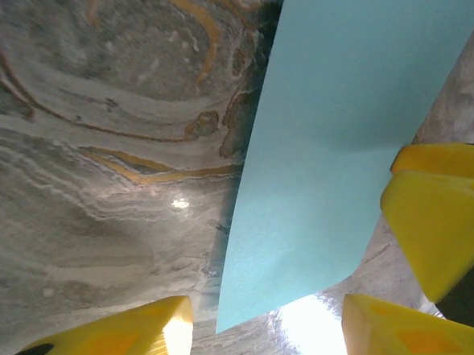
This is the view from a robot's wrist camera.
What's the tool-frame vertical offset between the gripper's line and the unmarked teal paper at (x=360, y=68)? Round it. Offset is 6 cm up.
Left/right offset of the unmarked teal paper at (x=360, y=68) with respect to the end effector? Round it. Just about 3 cm to the right.
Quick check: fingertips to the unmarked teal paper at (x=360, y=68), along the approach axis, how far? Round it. Roughly 4 cm.
